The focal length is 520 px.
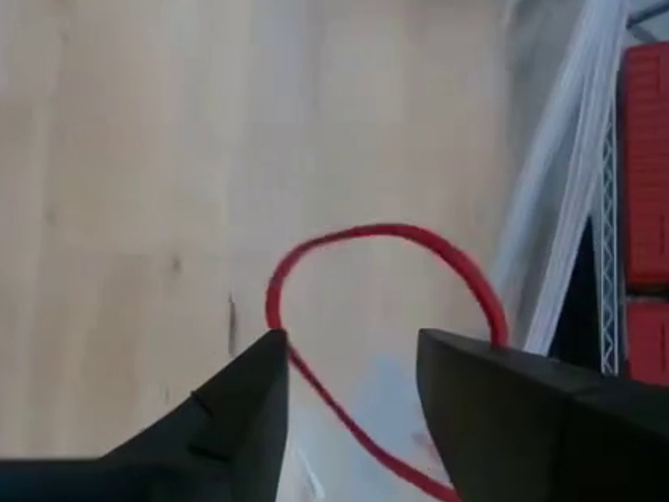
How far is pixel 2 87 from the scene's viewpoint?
0.203 meters

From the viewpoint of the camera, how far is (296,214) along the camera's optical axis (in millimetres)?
283

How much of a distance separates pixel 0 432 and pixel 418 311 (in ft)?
0.762

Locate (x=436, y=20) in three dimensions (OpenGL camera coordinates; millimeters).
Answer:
(70, 159, -367)

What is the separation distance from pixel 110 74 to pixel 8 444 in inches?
6.37

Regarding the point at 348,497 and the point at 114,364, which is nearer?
the point at 114,364

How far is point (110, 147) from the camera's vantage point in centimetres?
22.7

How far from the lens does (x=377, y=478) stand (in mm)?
298

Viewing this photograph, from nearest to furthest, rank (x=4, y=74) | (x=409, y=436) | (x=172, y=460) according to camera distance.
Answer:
(x=172, y=460) → (x=4, y=74) → (x=409, y=436)

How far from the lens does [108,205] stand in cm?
22.4

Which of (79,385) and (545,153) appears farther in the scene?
(545,153)

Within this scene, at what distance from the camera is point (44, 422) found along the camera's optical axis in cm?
20.1

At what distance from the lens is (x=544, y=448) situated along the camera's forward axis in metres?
0.065

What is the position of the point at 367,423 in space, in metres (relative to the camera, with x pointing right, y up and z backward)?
(0.018, -0.100, -0.299)

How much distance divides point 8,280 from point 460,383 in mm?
188

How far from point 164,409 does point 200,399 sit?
0.586 ft

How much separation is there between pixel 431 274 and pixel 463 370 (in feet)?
0.850

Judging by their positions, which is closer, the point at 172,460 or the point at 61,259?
the point at 172,460

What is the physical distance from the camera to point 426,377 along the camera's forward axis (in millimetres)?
98

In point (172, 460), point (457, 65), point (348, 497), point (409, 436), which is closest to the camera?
point (172, 460)

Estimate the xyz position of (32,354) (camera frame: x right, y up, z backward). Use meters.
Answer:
(-0.122, -0.042, -0.201)

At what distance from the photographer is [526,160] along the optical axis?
401 millimetres

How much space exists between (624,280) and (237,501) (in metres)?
1.263
